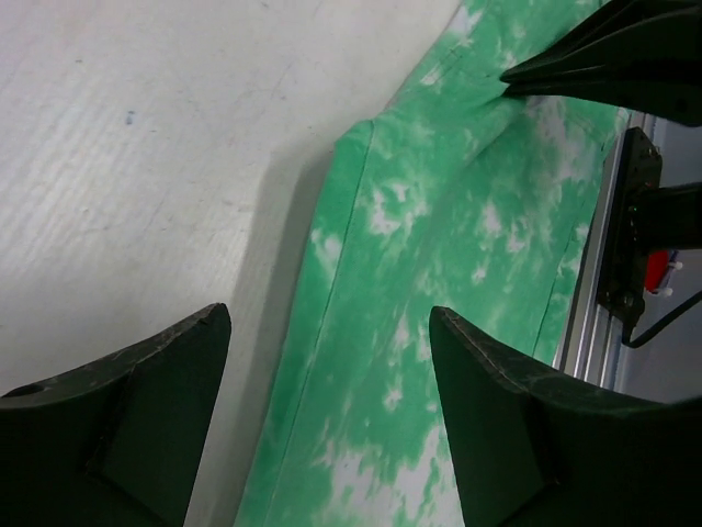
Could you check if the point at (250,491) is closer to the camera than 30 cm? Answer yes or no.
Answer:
yes
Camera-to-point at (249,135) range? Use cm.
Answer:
21.4 cm
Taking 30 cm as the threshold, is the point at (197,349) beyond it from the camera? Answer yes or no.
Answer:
no
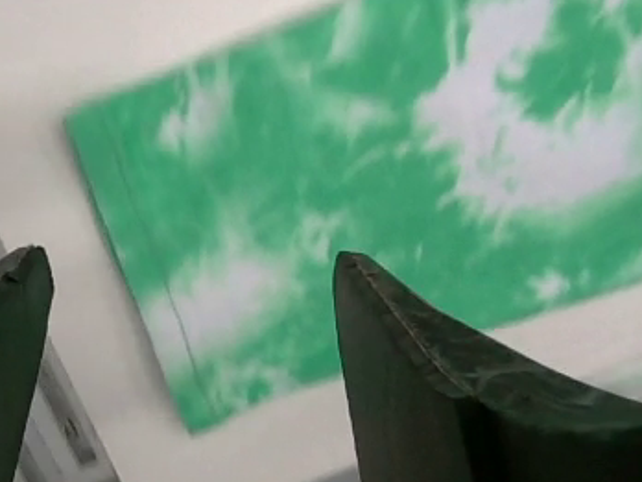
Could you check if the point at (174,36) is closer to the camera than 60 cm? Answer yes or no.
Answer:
yes
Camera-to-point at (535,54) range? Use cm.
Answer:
28.9 cm
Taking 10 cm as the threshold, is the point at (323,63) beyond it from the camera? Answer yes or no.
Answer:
yes
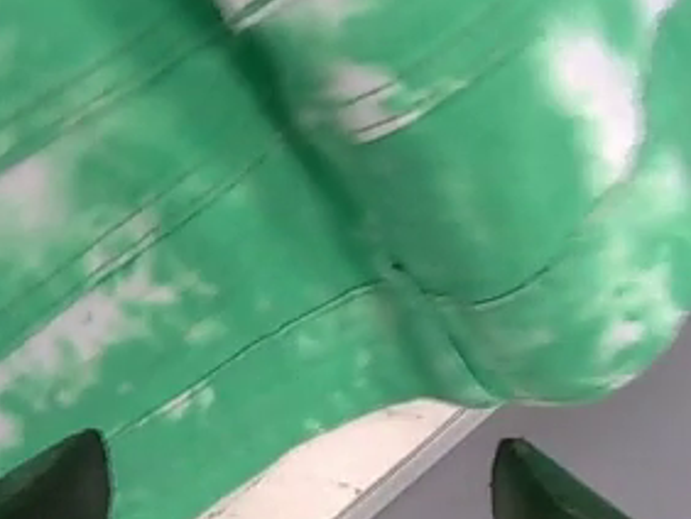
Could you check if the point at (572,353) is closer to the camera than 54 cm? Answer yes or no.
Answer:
yes
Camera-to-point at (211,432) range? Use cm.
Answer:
27.6 cm
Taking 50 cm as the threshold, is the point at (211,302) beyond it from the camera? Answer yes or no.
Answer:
no
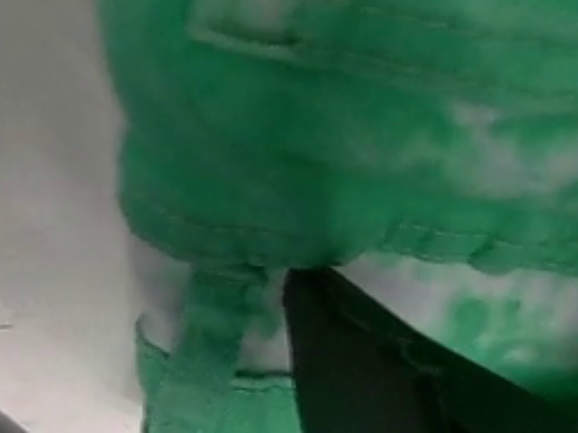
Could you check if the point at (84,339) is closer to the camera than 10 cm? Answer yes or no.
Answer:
no
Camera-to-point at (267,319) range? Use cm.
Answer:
14.8 cm
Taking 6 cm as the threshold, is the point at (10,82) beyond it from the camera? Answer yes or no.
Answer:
yes
